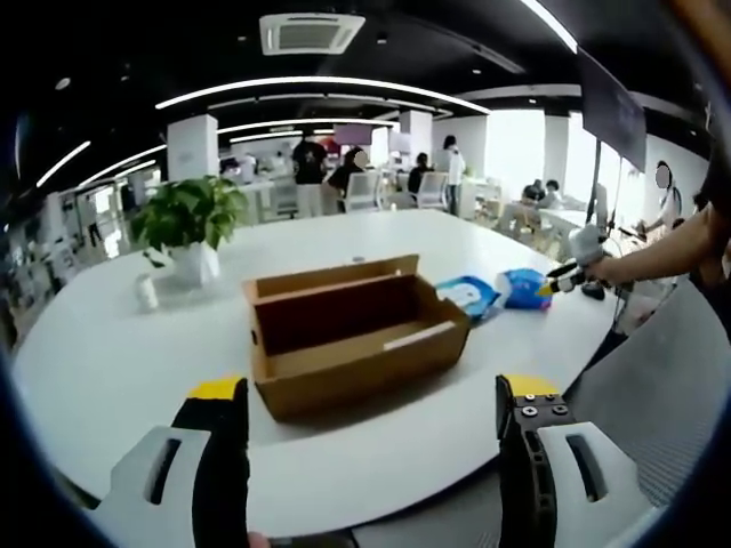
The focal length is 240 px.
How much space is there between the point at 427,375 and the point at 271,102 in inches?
253.95

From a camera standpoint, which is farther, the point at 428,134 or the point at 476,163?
the point at 428,134

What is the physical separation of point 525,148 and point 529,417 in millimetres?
5796

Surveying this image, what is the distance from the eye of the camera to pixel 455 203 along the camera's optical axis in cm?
398.0

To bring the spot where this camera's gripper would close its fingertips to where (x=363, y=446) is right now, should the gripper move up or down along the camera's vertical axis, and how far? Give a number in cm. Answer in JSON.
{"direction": "down", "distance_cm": 15.5}

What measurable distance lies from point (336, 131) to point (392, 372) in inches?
140.88

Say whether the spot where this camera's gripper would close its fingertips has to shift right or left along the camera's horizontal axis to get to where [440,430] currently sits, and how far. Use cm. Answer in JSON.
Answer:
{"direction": "right", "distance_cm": 8.5}

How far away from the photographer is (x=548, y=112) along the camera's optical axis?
317.3cm

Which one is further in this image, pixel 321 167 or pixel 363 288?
pixel 321 167

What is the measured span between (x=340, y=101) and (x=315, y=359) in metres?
6.649

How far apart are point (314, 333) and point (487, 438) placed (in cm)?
31.0

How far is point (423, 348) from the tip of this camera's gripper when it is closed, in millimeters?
186

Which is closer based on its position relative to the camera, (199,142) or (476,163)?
(199,142)

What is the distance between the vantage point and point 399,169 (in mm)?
3915

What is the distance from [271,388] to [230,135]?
7.505 meters

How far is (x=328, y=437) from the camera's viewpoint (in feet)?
0.783

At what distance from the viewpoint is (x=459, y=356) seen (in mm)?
347

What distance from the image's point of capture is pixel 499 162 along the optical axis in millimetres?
4731

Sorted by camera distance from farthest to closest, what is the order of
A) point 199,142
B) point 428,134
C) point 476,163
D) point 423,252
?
point 428,134
point 476,163
point 199,142
point 423,252

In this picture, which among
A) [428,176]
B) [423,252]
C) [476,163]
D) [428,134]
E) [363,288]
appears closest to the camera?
[363,288]

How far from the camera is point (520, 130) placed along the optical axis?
3976mm

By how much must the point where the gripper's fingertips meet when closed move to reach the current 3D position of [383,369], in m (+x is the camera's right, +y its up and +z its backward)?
(0.014, -0.068, -0.152)

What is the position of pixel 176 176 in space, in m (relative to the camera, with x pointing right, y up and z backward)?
(-4.441, 2.136, -3.769)

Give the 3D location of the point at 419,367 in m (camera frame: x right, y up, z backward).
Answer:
(0.062, -0.130, -0.308)

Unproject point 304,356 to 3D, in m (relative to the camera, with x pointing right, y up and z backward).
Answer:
(-0.110, -0.136, -0.358)

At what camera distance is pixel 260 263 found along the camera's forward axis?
68.6 centimetres

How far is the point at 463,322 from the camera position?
0.311 metres
